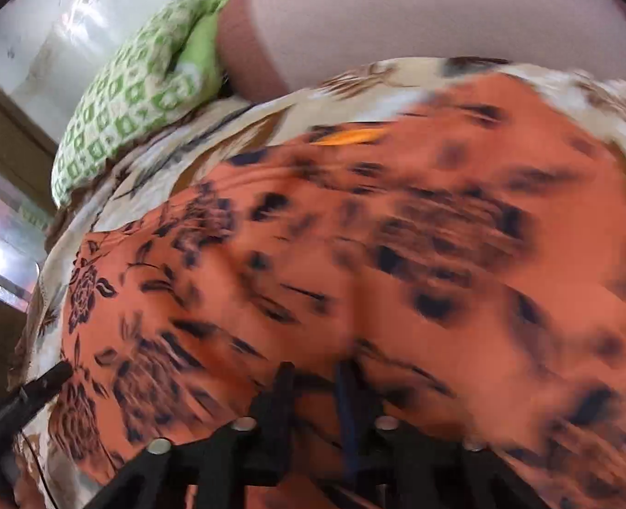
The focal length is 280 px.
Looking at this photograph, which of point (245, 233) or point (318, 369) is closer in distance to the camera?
point (318, 369)

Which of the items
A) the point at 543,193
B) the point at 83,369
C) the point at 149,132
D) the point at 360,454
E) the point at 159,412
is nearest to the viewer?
the point at 360,454

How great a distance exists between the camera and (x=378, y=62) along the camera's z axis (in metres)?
0.28

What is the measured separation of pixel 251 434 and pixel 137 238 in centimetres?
18.6

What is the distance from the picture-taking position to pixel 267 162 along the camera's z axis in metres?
0.18

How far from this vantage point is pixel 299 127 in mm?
240

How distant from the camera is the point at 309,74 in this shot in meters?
0.34

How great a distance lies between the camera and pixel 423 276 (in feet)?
0.35

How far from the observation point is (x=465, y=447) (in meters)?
0.06

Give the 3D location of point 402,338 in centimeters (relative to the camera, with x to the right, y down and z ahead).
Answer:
(3.3, 3.0, 9.7)

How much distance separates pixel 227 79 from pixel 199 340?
42.0 cm

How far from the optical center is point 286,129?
24.7cm

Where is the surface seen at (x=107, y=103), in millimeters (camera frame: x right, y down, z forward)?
(-317, -253, 310)

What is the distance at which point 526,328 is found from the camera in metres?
0.07

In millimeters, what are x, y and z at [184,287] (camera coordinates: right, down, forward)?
(-76, 18, 154)

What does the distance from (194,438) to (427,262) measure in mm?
129

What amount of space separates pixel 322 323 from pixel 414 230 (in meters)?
0.06

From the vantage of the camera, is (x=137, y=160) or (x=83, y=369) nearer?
(x=83, y=369)

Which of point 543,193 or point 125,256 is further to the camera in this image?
point 125,256

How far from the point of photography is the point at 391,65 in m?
0.26

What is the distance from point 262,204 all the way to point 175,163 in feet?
0.71

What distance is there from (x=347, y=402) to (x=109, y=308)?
0.17 meters

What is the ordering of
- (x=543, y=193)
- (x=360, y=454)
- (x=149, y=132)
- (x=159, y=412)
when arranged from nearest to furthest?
(x=360, y=454), (x=543, y=193), (x=159, y=412), (x=149, y=132)
